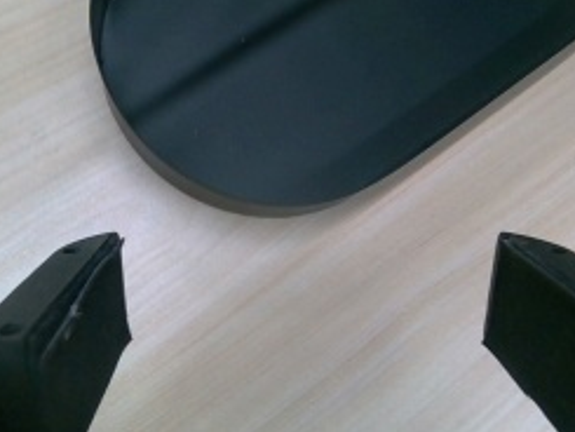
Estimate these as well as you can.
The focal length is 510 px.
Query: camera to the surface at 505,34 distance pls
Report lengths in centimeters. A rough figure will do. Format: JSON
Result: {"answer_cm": 27}
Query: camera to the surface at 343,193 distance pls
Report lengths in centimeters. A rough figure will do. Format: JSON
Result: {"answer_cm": 21}
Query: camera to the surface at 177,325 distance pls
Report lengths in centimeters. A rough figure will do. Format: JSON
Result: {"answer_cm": 21}
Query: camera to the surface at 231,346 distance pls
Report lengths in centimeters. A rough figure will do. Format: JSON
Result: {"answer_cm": 21}
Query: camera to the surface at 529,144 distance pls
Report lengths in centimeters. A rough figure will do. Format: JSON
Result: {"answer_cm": 26}
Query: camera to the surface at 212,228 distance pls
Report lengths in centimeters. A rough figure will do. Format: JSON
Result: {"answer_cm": 22}
